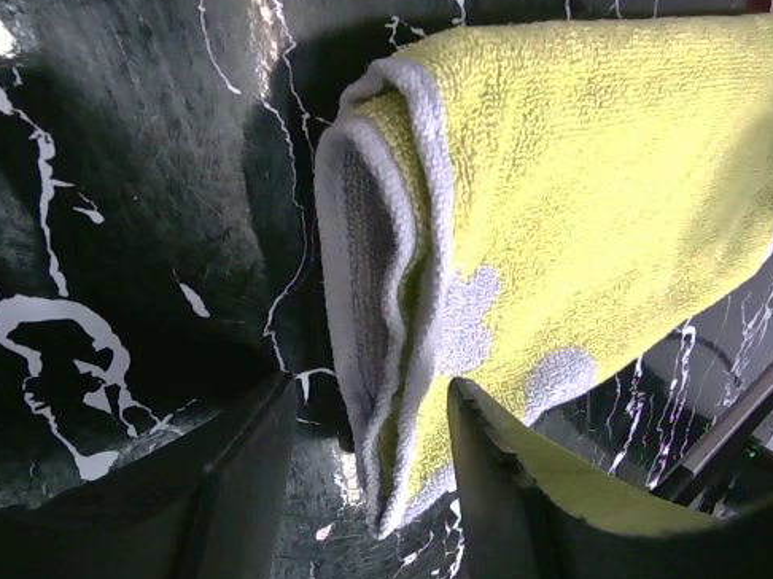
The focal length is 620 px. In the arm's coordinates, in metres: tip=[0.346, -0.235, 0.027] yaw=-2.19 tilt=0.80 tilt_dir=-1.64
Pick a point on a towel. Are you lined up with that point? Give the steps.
Towel: at (543, 191)
Where the gripper would land if lowered vertically: (366, 393)
Offset right in the image ~ 0.052 m
Offset up in the image ~ 0.041 m
Image right, in the arm's axes = (cos(yaw), sin(yaw)) = (cos(-2.19), sin(-2.19)) = (-0.580, -0.814)
Image up, in the arm's axes = (-sin(yaw), cos(yaw)) = (0.814, -0.580)
Move = offset right * image right + offset up * image up = 0.052 * (-0.580, -0.814) + 0.041 * (0.814, -0.580) = (0.003, -0.066) m
New position = tip + move = (0.346, -0.235) + (0.003, -0.066) = (0.349, -0.301) m
Distance to move = sqrt(0.003**2 + (-0.066)**2) = 0.066 m
Lined up (within 0.02 m)? 0.066 >= 0.02, so no
